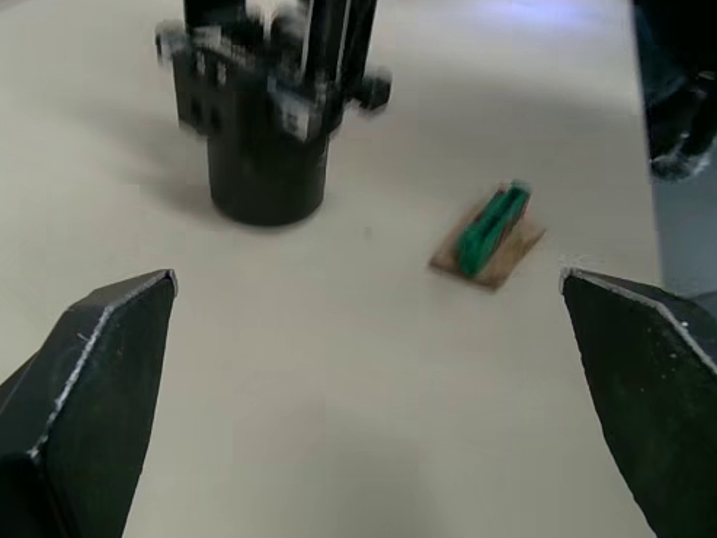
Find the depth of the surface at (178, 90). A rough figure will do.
20 cm
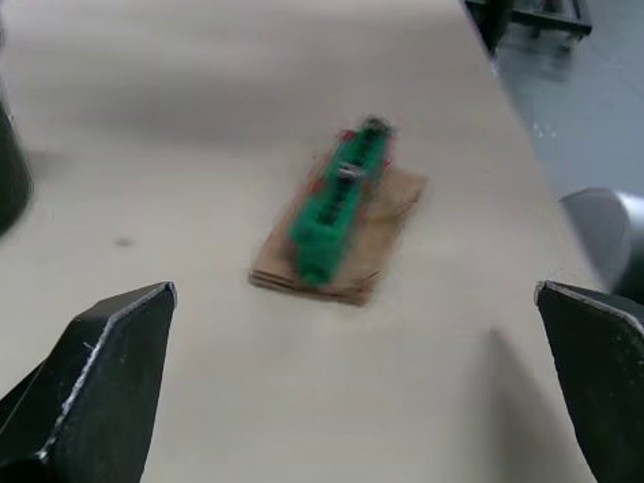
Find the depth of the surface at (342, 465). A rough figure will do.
9 cm
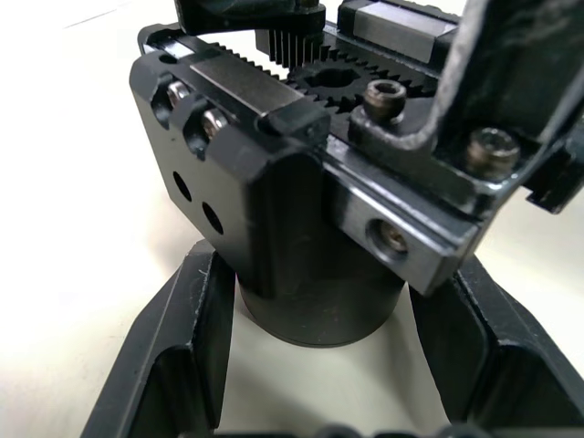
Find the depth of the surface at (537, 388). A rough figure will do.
6 cm
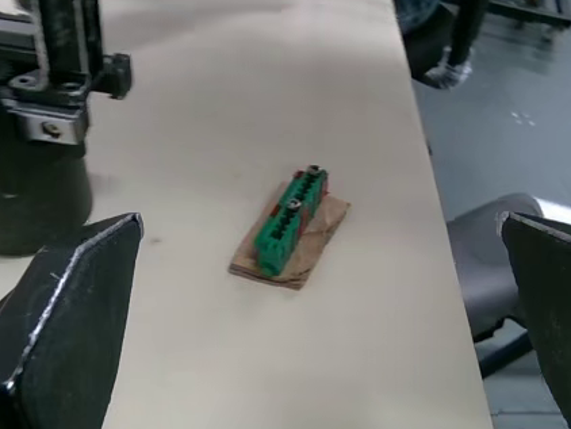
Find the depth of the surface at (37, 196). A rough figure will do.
17 cm
